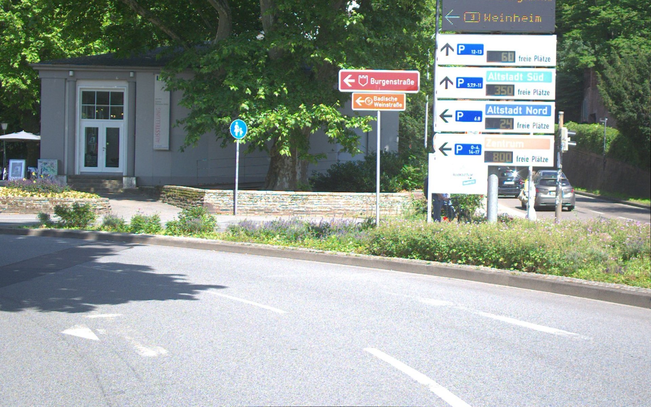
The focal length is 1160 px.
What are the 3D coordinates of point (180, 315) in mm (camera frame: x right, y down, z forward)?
(-1595, 1294, 13011)

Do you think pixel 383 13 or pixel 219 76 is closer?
pixel 383 13

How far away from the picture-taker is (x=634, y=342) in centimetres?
1100

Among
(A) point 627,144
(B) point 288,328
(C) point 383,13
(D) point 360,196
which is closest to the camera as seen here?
(B) point 288,328

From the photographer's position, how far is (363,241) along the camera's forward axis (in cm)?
2202

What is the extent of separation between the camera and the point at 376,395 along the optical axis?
8.22m

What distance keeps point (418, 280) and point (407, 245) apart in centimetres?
250

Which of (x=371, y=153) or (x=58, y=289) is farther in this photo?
(x=371, y=153)

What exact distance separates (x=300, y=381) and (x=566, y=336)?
11.8 ft

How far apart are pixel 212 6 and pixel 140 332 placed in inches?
1430

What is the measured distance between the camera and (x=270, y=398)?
8206 millimetres

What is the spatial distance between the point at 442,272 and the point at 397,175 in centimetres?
2479

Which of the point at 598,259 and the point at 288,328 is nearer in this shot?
the point at 288,328

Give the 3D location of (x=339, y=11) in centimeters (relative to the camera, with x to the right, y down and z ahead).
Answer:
(54, -627, 3908)

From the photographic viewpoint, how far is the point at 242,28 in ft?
144

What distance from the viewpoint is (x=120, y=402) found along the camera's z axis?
26.9 ft

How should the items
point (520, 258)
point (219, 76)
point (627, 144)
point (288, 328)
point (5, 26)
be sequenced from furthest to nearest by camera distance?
point (5, 26)
point (627, 144)
point (219, 76)
point (520, 258)
point (288, 328)

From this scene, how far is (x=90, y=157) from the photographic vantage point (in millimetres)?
48387

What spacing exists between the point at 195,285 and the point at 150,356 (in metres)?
6.62

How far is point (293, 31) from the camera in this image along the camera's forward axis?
4239cm

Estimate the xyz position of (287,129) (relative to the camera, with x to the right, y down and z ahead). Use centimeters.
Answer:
(-123, -238, 3993)

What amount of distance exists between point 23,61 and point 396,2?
31563 millimetres

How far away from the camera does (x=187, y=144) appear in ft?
158
